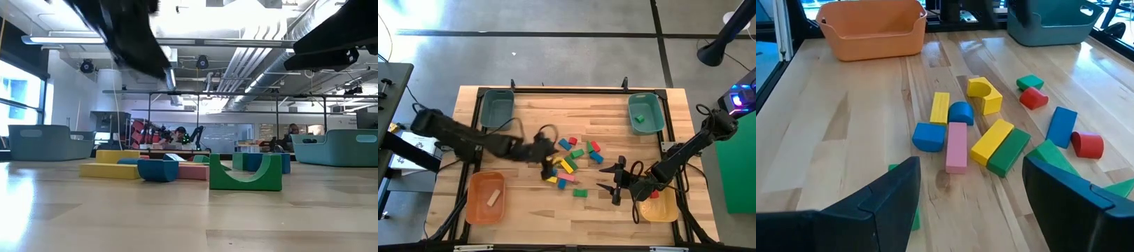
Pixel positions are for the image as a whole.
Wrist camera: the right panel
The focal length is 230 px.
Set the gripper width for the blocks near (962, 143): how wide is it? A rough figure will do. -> About 1 inch
